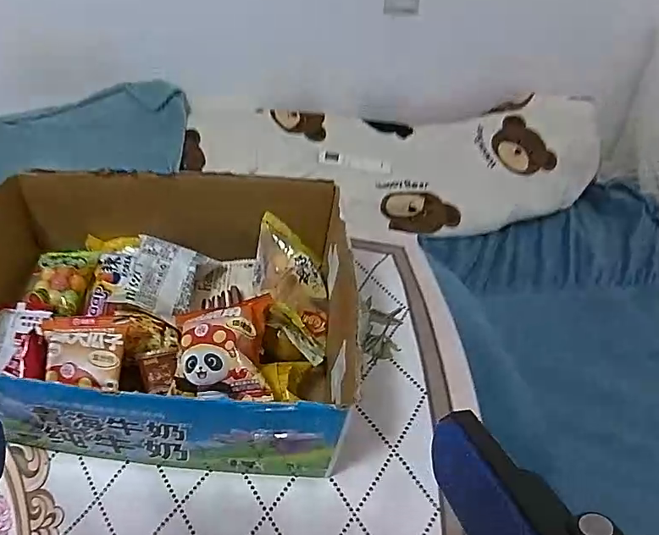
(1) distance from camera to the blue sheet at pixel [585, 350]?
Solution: 893 millimetres
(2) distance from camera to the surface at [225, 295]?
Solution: 462 millimetres
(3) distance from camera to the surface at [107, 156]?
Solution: 1068 millimetres
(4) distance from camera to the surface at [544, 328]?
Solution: 933 millimetres
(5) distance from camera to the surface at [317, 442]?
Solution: 332 millimetres
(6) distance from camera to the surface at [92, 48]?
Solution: 1066 millimetres
